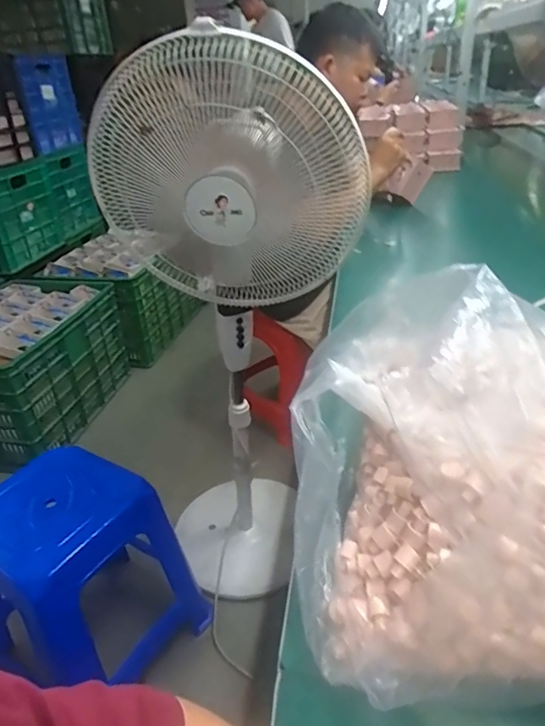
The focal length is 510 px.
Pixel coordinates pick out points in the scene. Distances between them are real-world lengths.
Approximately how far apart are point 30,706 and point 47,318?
64.53 inches

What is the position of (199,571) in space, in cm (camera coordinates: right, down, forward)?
(-18.1, 51.5, 124.7)

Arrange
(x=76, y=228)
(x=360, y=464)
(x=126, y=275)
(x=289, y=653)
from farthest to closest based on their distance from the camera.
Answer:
1. (x=76, y=228)
2. (x=126, y=275)
3. (x=360, y=464)
4. (x=289, y=653)

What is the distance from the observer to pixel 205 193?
67.7 cm

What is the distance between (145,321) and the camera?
2150 mm

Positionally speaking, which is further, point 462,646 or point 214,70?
point 214,70

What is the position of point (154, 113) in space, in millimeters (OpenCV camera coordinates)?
(-145, -307, 622)

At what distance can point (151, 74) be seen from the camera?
59.8 cm

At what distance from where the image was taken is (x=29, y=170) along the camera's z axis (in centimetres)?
212.5

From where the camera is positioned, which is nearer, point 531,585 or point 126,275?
point 531,585

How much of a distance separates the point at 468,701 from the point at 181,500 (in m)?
1.378

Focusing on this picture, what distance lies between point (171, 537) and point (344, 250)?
0.659 meters

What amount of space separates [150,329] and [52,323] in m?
0.567

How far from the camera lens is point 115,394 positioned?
2028 millimetres

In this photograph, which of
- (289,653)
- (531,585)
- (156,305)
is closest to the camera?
(531,585)

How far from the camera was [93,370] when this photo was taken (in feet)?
6.098

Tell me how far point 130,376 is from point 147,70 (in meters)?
1.624

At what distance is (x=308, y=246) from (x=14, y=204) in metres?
1.806

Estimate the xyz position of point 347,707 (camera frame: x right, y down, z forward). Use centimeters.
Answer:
(5.0, 22.8, 33.4)

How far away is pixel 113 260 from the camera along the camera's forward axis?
2140 millimetres

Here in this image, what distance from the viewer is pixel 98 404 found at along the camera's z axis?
6.317 ft

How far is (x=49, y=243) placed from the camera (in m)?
2.349

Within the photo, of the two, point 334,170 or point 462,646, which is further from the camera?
point 334,170
